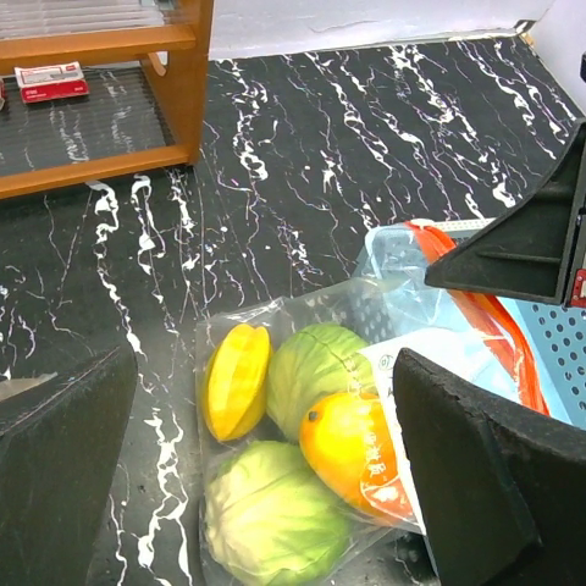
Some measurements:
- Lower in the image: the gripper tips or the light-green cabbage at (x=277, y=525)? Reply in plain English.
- In the image, the light-green cabbage at (x=277, y=525) appears lower than the gripper tips.
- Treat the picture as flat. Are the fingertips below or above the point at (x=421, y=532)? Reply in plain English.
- The fingertips appear above the point at (x=421, y=532) in the picture.
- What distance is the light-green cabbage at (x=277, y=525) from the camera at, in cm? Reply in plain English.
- 29.3 cm or so.
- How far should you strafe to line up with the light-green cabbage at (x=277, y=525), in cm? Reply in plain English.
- Roughly 0.8 cm right for the light-green cabbage at (x=277, y=525).
